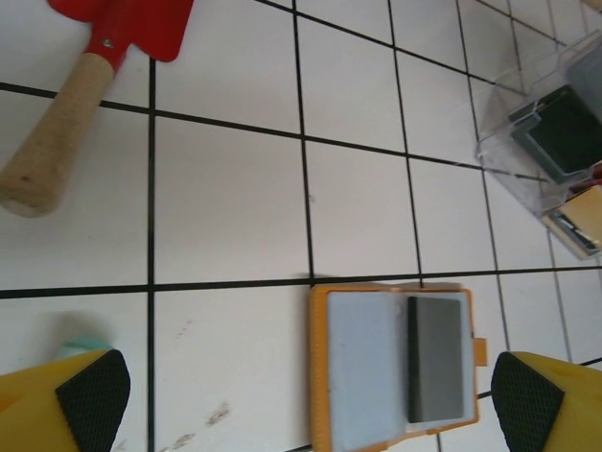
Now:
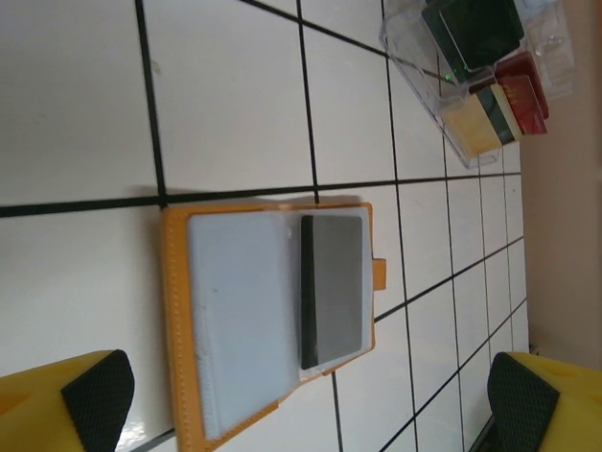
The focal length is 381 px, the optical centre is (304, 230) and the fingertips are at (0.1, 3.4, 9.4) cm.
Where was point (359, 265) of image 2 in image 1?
[459, 341]
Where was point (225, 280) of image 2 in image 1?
[350, 339]
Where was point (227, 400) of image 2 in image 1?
[348, 428]
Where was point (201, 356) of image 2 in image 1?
[331, 390]
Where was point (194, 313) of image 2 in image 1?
[328, 358]
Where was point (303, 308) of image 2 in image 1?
[409, 370]
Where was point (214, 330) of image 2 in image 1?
[341, 373]
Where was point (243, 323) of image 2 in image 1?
[362, 373]
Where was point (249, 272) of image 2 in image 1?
[367, 335]
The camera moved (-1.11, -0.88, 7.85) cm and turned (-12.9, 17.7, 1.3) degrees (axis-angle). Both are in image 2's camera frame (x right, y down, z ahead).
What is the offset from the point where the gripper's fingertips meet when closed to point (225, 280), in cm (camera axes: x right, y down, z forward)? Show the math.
Same point in image 1: (350, 339)
Lens distortion: small
Corrected for the turn = (350, 339) rotated by (12.9, -17.7, -1.3) degrees = (233, 251)
Shift in y = 251 - 280 = -29 px
Pixels from centre = 251 - 230 = 21 px
Depth = (focal length * move down - pixels from centre * move ahead) / shift = (381 * (-0.88) - 21 * 7.85) / (-29) = (-335.28 - 164.85) / (-29) = -500.13 / (-29) = 17.2 cm
Right of the camera = (x - centre x) * depth / focal length = (225 - 304) * 17.2 / 381 = -3.6 cm
Down from the camera = (y - centre y) * depth / focal length = (280 - 230) * 17.2 / 381 = 2.3 cm
From the fingertips = (right, down, depth) - fingertips = (-3.6, 2.3, 17.2) - (0.1, 3.4, 9.4) = (-3.7, -1.1, 7.8) cm
Between the fingers? no
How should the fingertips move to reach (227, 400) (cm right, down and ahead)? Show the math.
Same point in image 1: (348, 428)
Lens distortion: small
Corrected for the turn = (348, 428) rotated by (12.9, -17.7, -1.3) degrees = (233, 330)
Shift in y = 330 - 400 = -70 px
Pixels from centre = 330 - 230 = 100 px
Depth = (focal length * move down - pixels from centre * move ahead) / shift = (381 * (-0.88) - 100 * 7.85) / (-70) = (-335.28 - 785) / (-70) = -1120.28 / (-70) = 16.0 cm
Right of the camera = (x - centre x) * depth / focal length = (227 - 304) * 16.0 / 381 = -3.2 cm
Down from the camera = (y - centre y) * depth / focal length = (400 - 230) * 16.0 / 381 = 7.1 cm
From the fingertips = (right, down, depth) - fingertips = (-3.2, 7.1, 16.0) - (0.1, 3.4, 9.4) = (-3.3, 3.7, 6.6) cm
Between the fingers? no
